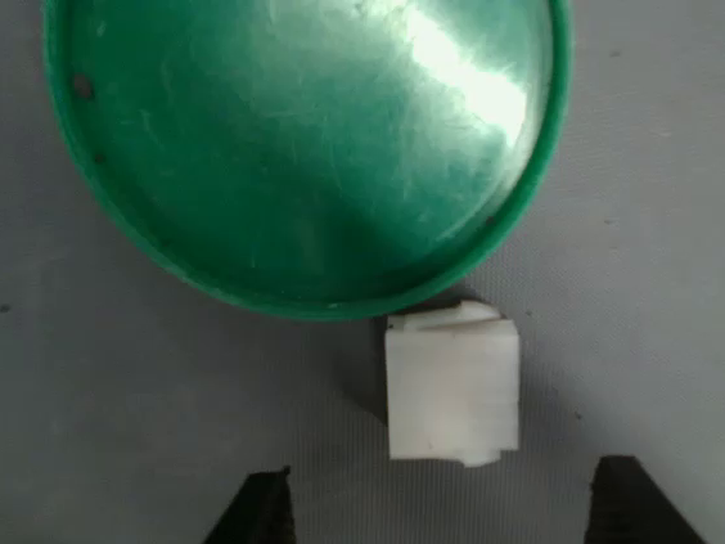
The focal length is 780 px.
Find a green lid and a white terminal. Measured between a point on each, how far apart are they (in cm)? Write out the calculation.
Green lid: at (301, 142), depth ≈ 14.1 cm
White terminal: at (453, 391), depth ≈ 14.5 cm
Offset across the image ≈ 5.3 cm
Depth offset = 14.5 − 14.1 = 0.4 cm
Straight-line distance = √(offset across the image² + depth offset²) = √(5.3² + 0.4²) = 5.3 cm
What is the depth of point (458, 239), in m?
0.14
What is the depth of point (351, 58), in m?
0.14
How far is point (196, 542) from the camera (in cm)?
16.6
